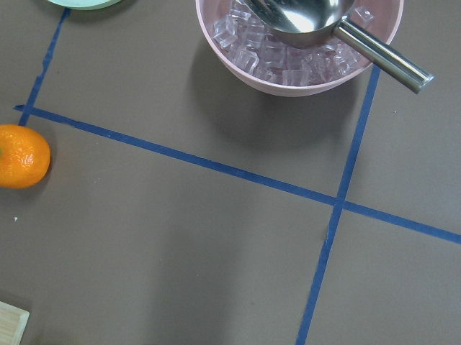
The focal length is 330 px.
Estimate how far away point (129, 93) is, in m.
0.414
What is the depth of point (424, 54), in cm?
40.2
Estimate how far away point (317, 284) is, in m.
0.374
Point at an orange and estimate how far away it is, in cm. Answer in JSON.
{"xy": [24, 150], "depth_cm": 36.7}
